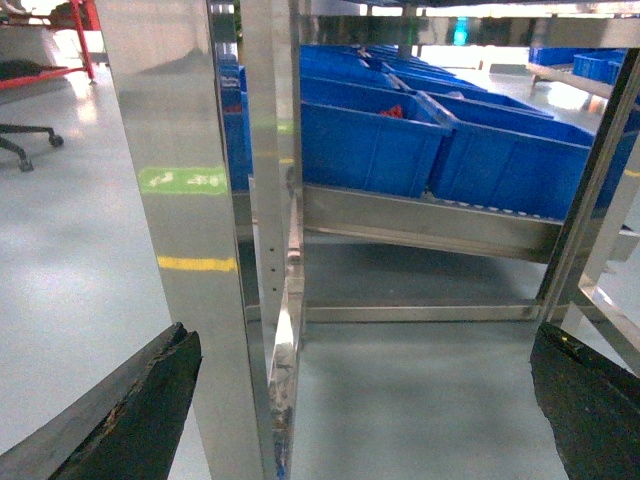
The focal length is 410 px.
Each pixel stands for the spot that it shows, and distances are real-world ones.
Question: How far is it from point (595, 228) over to point (156, 366)?
Answer: Roughly 33.8 inches.

Question: What distance separates point (507, 161) from the camera?
Answer: I'd say 33.4 inches.

Question: Give the depth of point (231, 307) relative to the camera.
Answer: It's 7.6 inches away.

Question: Let me know the depth of point (286, 456).
Answer: Approximately 18.4 inches.

